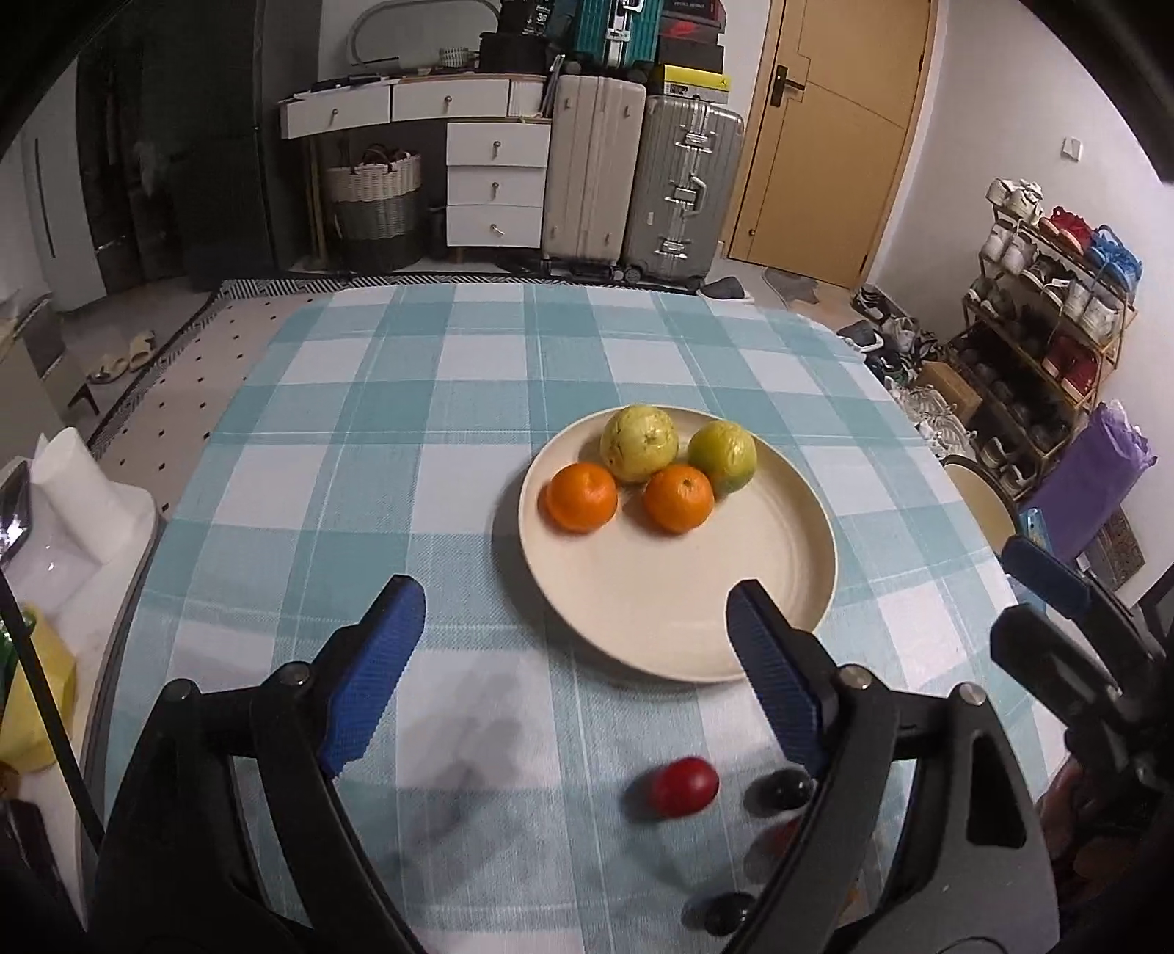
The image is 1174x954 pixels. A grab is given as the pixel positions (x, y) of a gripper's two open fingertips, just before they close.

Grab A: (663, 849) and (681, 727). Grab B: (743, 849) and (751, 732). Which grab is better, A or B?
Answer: A

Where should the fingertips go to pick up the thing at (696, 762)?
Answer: [[670, 739], [682, 837]]

